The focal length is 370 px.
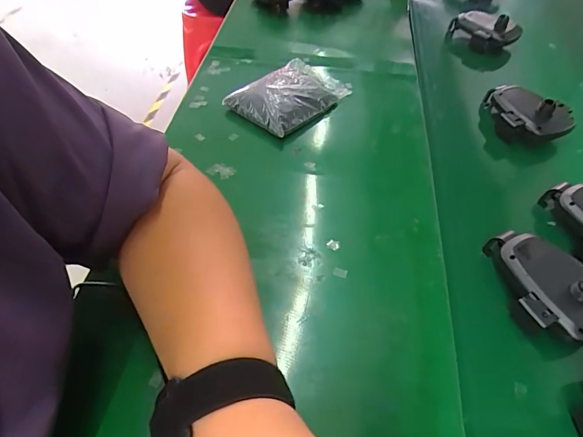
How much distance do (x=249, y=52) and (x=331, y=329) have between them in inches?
18.86

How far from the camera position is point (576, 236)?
1.203ft

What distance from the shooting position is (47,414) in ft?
0.711

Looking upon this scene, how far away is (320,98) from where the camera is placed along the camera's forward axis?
19.84 inches

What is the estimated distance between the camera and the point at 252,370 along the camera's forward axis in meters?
0.185

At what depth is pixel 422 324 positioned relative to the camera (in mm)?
321

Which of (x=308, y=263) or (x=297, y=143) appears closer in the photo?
(x=308, y=263)

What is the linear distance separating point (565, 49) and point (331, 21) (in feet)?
1.393

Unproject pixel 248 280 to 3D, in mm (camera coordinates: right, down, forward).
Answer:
(-32, 47, 277)

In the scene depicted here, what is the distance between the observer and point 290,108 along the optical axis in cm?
47.8

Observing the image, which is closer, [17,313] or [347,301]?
[17,313]

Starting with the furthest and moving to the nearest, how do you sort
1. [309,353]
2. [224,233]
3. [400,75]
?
[400,75] → [309,353] → [224,233]

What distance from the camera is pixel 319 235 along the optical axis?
1.233 feet

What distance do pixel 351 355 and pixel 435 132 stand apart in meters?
0.329

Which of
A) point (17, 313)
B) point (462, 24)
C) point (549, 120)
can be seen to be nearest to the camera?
point (17, 313)

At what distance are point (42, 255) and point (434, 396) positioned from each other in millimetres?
290

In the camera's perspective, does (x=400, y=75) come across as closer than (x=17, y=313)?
No

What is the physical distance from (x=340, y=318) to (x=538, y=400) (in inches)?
6.71

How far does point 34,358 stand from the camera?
202mm

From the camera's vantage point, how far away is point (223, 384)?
0.179m

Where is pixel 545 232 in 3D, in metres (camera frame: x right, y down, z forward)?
(0.275, 0.015, 0.398)

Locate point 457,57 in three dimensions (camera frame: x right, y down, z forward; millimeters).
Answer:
(294, -285, 653)

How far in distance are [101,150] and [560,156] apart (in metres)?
0.547
